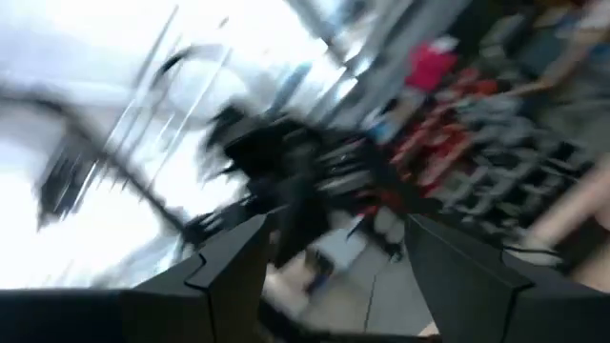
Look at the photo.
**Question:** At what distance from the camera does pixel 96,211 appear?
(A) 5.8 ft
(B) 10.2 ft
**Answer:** B

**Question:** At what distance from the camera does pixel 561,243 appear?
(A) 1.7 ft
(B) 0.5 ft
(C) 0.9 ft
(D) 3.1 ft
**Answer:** A

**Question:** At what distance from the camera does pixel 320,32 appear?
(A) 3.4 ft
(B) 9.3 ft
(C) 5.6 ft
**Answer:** B

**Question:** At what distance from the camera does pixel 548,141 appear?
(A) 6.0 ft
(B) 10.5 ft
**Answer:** A

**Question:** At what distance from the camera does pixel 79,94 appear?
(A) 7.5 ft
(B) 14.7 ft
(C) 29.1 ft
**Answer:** A

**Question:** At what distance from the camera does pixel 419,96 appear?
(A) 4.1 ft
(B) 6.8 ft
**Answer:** B

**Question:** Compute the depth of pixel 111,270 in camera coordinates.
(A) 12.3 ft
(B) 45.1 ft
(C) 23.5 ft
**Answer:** A

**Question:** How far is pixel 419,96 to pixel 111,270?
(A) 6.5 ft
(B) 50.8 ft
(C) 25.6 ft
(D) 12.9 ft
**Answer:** D

